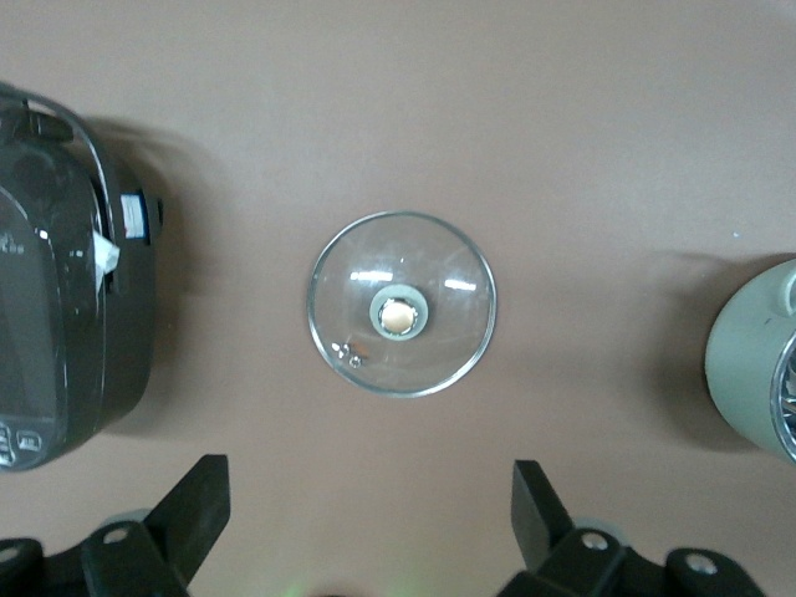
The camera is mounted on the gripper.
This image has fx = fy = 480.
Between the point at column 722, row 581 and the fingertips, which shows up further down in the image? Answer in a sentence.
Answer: The point at column 722, row 581 is further down in the image.
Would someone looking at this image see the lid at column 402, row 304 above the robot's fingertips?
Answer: Yes.
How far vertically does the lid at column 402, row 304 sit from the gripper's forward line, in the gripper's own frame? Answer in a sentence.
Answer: The up/down offset of the lid at column 402, row 304 from the tool axis, in the gripper's frame, is 2.7 centimetres up.
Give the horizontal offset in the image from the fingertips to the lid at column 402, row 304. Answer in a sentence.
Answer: The left/right displacement of the lid at column 402, row 304 relative to the tool tip is 1.0 centimetres to the right.
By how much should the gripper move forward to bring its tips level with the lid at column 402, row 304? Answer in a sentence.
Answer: In the pointing direction, the distance still to close between the jaws and the lid at column 402, row 304 is 39.8 centimetres.
